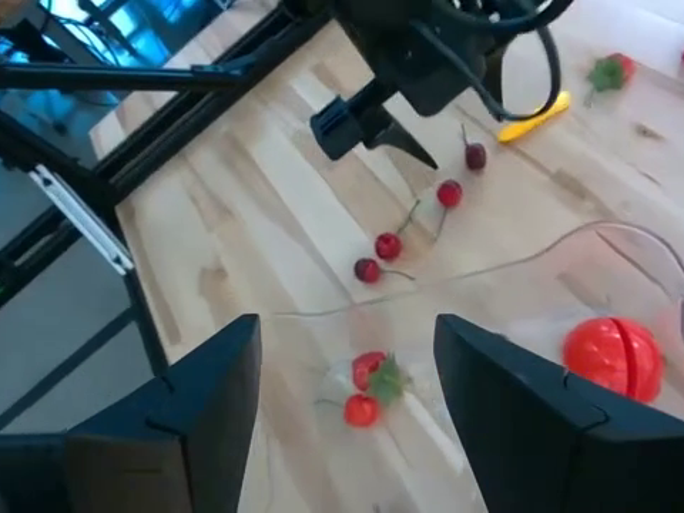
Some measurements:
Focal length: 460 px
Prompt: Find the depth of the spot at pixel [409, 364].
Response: 36.3 centimetres.

